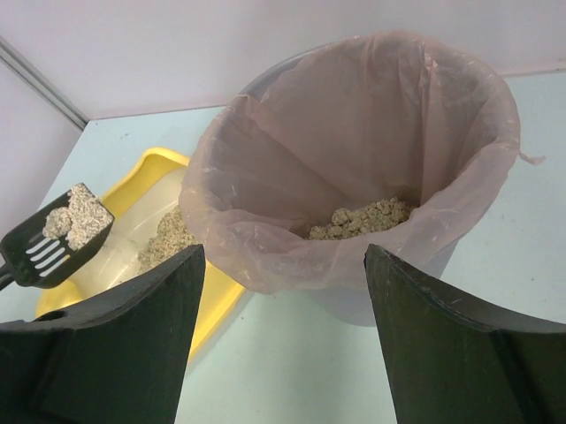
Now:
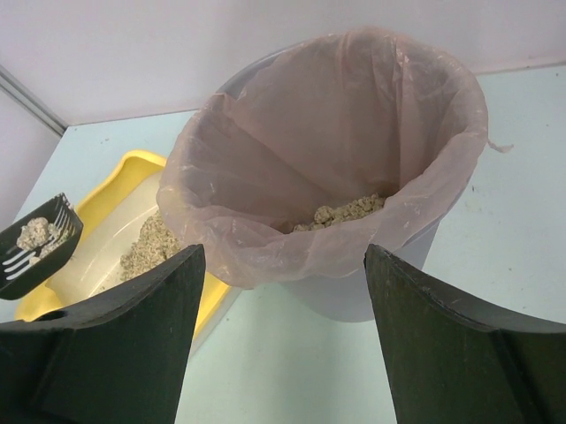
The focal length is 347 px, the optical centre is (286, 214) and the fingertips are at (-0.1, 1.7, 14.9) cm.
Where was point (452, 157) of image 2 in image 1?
[482, 170]
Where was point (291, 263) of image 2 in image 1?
[314, 272]
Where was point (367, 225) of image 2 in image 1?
[394, 238]
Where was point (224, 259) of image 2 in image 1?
[245, 264]
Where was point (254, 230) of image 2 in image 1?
[275, 235]
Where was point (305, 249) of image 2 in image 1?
[329, 258]
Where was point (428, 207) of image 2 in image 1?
[457, 221]
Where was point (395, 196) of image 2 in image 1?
[422, 208]
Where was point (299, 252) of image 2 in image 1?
[322, 261]
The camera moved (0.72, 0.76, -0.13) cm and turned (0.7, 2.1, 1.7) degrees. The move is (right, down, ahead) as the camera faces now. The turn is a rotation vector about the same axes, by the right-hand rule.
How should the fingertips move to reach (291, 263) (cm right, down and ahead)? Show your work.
In image 1: (314, 272)
Lens distortion: small
Without the rotation = (314, 272) rotated by (-0.7, -2.1, -1.7) degrees = (303, 276)
Disparity in y = 276 - 263 = 13 px
Pixels from centre = 276 - 214 = 62 px
Depth = (focal length × move down - pixels from centre × move ahead) / disparity = (347 × 0.76 - 62 × (-0.13)) / 13 = (263.72 - (-8.06)) / 13 = 271.78 / 13 = 20.9 cm
Right of the camera = (x - centre x) × depth / focal length = (291 - 286) × 20.9 / 347 = 0.3 cm
Down from the camera = (y - centre y) × depth / focal length = (263 - 214) × 20.9 / 347 = 3.0 cm
From the fingertips = (right, down, depth) - fingertips = (0.3, 3.0, 20.9) - (-0.1, 1.7, 14.9) = (0.4, 1.3, 6.0) cm
If I closed now, would that point be between the fingertips? no
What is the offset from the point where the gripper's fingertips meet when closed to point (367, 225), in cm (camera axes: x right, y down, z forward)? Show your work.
In image 1: (394, 238)
Lens distortion: small
Without the rotation = (394, 238) rotated by (-0.7, -2.1, -1.7) degrees = (381, 239)
Disparity in x = 381 - 367 = 14 px
Pixels from centre = 381 - 286 = 95 px
Depth = (focal length × move right - pixels from centre × move ahead) / disparity = (347 × 0.72 - 95 × (-0.13)) / 14 = (249.84 - (-12.35)) / 14 = 262.19 / 14 = 18.7 cm
Right of the camera = (x - centre x) × depth / focal length = (367 - 286) × 18.7 / 347 = 4.4 cm
Down from the camera = (y - centre y) × depth / focal length = (225 - 214) × 18.7 / 347 = 0.6 cm
From the fingertips = (right, down, depth) - fingertips = (4.4, 0.6, 18.7) - (-0.1, 1.7, 14.9) = (4.5, -1.1, 3.8) cm
If I closed now, would that point be between the fingertips? no
